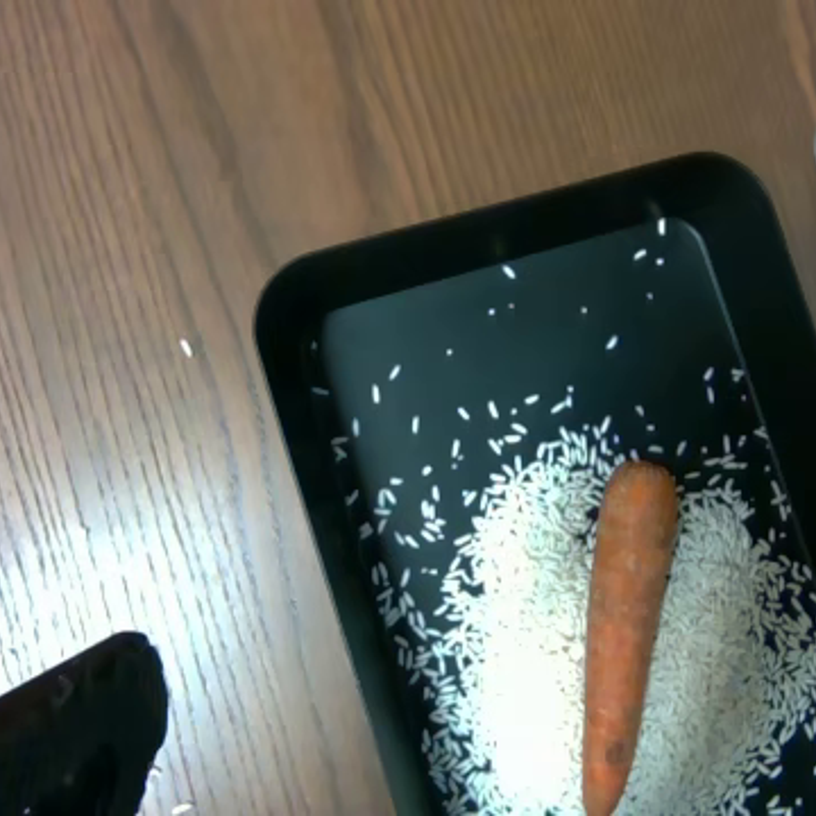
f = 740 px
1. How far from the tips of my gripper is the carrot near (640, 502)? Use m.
0.172
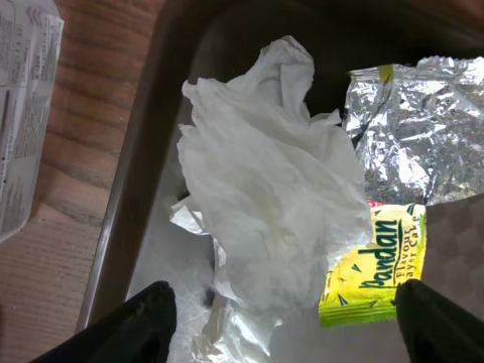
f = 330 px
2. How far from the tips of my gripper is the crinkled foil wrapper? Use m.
0.103
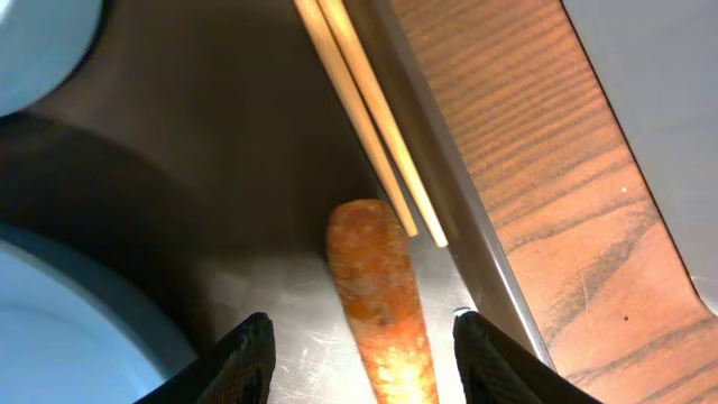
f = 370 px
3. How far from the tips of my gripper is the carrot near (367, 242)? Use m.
0.028
